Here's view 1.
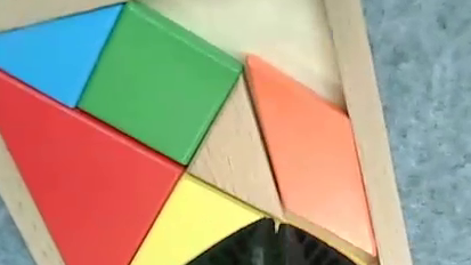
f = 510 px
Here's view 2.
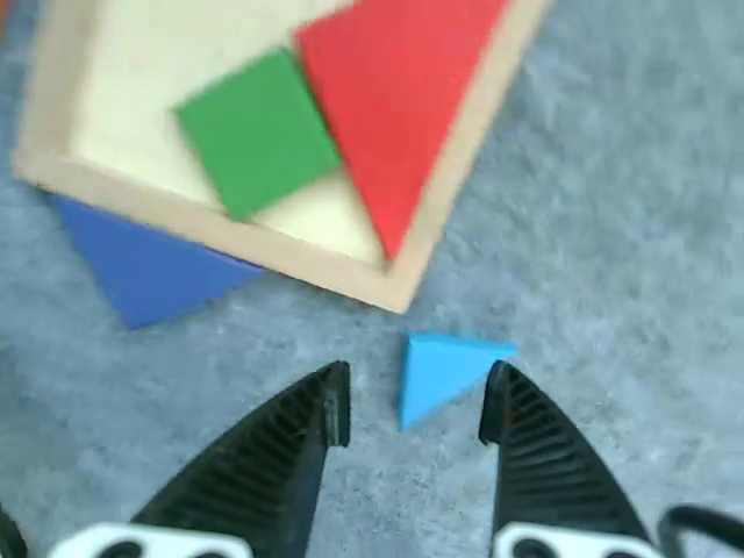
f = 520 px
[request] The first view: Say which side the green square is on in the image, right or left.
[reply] left
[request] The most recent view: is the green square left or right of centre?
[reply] left
